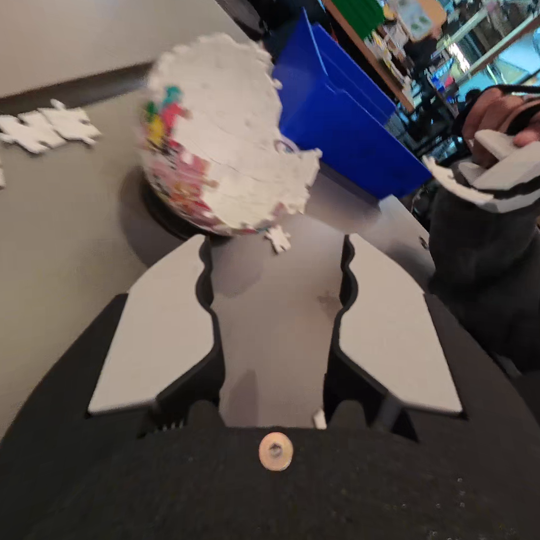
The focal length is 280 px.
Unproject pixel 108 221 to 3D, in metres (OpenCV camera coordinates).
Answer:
(-0.111, -0.034, 0.195)

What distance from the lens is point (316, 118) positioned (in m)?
0.387

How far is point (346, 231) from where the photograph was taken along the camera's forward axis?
40.4cm

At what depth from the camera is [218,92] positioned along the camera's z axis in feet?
0.635

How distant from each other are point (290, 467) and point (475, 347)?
0.184ft

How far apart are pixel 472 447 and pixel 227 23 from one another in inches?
24.94

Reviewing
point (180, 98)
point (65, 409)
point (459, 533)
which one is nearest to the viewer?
point (459, 533)

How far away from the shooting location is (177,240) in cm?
22.2

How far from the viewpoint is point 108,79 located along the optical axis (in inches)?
9.83

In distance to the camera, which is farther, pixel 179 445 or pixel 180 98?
pixel 180 98

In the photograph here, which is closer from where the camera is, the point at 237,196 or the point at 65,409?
the point at 65,409

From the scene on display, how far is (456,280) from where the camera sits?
434 millimetres

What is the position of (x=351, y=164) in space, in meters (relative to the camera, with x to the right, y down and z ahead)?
(0.140, -0.182, 0.466)

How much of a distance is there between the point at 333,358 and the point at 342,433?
0.87 inches

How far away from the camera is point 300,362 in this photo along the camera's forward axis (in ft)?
0.803

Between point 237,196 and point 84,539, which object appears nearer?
point 84,539

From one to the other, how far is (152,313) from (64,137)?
0.626 ft

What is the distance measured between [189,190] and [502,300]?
0.477 metres

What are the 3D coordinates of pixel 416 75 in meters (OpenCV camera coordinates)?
(1.453, -1.935, 2.623)

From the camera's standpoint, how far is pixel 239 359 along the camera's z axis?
211mm

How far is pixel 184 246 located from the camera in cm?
11.5

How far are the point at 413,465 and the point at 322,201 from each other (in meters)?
0.381

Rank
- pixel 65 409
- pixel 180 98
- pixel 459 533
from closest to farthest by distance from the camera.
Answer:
pixel 459 533, pixel 65 409, pixel 180 98
